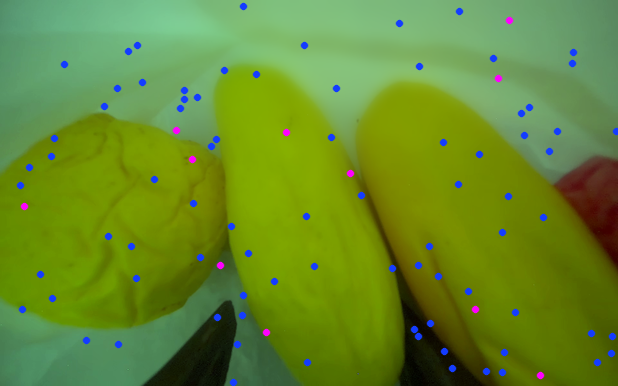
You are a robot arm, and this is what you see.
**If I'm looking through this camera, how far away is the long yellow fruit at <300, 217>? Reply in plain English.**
Estimated at 6.7 cm.

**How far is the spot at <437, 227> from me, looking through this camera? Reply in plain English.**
It's about 6.9 cm away.

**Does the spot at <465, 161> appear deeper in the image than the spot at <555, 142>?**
no

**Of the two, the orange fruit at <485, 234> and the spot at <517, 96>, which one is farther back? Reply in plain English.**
It would be the spot at <517, 96>.

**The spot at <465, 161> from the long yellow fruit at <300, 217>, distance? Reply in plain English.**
Somewhere around 6.0 cm.

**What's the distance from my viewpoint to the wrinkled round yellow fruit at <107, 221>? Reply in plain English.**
That's 6.3 cm.

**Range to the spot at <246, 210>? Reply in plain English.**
It's roughly 7.1 cm from the lens.

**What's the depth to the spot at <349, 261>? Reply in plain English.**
Maybe 6.7 cm.

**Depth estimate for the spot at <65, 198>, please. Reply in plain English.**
Somewhere near 6.1 cm.

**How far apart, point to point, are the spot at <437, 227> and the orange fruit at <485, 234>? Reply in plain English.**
Estimated: 1.3 cm.

